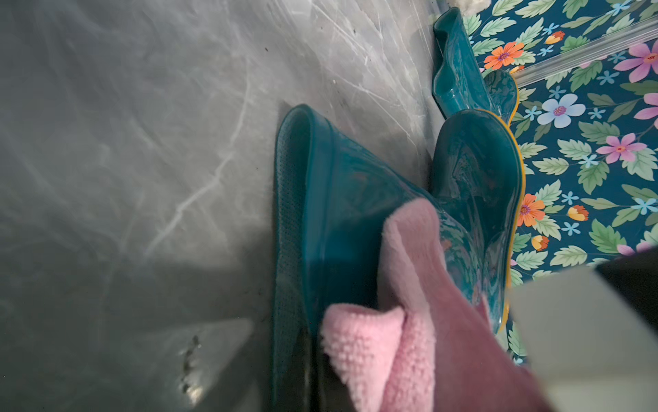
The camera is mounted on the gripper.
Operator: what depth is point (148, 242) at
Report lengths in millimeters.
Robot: 77
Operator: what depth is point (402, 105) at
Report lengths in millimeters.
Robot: 245
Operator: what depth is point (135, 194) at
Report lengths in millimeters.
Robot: 76
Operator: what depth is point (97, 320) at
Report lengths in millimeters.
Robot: 66
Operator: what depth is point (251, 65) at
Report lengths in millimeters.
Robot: 114
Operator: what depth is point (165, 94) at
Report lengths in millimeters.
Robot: 86
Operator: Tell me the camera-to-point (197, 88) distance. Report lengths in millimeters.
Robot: 94
